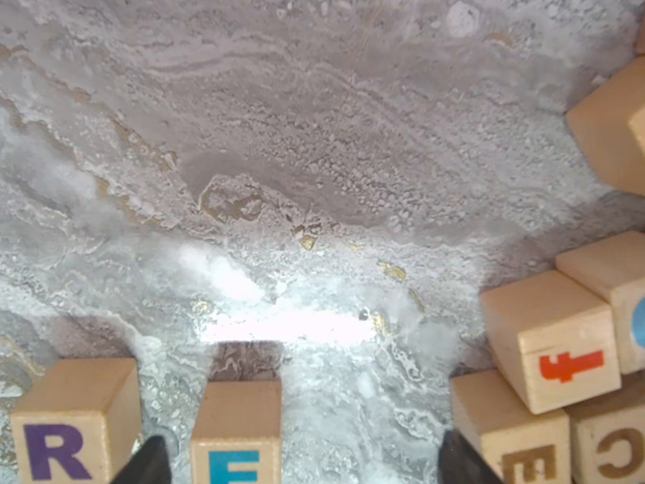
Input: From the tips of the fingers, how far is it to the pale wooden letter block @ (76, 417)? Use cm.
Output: 8.0 cm in a straight line.
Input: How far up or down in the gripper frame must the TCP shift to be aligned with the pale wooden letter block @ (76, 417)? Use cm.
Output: It's 2.3 cm down.
